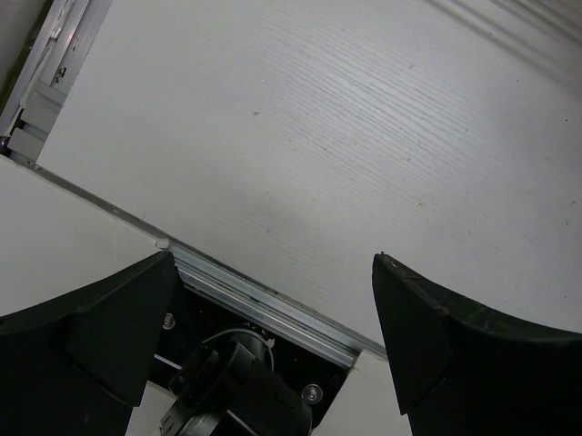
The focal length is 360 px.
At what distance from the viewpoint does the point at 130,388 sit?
0.110m

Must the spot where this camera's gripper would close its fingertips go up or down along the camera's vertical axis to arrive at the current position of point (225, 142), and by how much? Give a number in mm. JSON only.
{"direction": "up", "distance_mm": 87}

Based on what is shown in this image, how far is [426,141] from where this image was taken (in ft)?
1.047

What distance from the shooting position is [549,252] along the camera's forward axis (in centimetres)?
33.1

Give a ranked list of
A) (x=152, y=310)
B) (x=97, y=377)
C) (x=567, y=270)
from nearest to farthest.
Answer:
(x=97, y=377) < (x=152, y=310) < (x=567, y=270)

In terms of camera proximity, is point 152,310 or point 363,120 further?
point 363,120

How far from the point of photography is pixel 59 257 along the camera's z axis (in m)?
0.321

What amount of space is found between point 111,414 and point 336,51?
1.013ft

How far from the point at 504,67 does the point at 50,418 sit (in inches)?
15.22

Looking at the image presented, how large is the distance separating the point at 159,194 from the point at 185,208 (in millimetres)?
27

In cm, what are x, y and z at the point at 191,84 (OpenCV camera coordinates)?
(-8.2, -12.1, 31.3)

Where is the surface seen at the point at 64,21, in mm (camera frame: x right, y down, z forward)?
(-201, -183, 323)

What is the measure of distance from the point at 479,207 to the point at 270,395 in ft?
0.814

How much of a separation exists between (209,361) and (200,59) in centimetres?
24.7

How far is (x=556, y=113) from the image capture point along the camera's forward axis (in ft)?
1.045

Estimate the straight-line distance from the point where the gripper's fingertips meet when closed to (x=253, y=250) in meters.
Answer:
0.180

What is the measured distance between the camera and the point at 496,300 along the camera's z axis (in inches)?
13.19

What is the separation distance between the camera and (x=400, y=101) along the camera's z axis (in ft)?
1.036

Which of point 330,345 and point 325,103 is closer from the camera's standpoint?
point 325,103

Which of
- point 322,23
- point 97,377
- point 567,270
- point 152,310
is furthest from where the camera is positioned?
point 567,270

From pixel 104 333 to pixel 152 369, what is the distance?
27.3cm

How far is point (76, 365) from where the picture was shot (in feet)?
0.270

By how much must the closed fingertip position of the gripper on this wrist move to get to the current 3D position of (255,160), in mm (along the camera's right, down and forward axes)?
(-20, -71, 170)

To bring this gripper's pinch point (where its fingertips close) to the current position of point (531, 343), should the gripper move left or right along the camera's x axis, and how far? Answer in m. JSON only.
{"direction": "right", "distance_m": 0.043}

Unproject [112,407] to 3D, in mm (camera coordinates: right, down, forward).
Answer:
(-48, 52, 99)

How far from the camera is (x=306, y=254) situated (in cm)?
32.8
